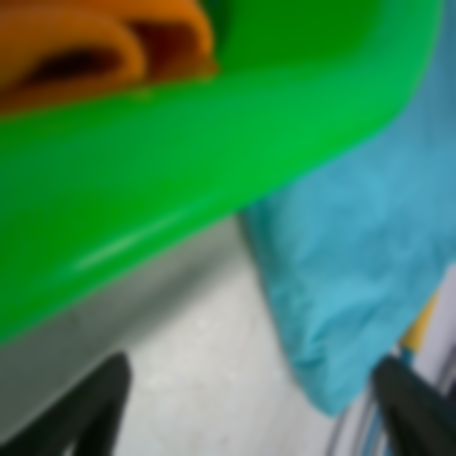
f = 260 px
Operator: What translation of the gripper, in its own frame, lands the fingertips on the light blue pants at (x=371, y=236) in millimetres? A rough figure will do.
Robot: It needs 73 mm to the right, 7 mm up and 81 mm forward.
